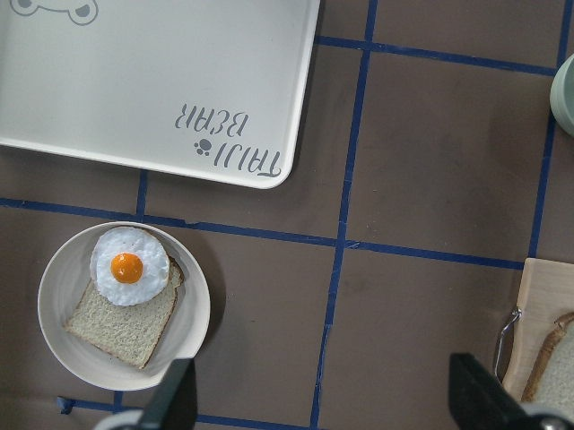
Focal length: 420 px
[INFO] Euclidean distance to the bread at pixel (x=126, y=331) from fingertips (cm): 39.2
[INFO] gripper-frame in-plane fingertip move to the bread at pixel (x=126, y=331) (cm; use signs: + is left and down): [+20.2, +11.5]
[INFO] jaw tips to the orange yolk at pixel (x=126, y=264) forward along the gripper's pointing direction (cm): 30.4
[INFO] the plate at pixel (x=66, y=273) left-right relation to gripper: left
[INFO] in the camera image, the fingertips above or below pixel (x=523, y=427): above
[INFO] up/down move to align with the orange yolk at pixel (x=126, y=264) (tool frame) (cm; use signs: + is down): +3.2
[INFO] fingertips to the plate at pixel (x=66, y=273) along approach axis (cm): 32.6
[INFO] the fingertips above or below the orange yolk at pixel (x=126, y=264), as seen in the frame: below
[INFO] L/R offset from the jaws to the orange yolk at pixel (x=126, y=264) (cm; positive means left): +19.4
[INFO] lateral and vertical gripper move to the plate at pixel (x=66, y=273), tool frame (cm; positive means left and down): [+27.4, +4.8]
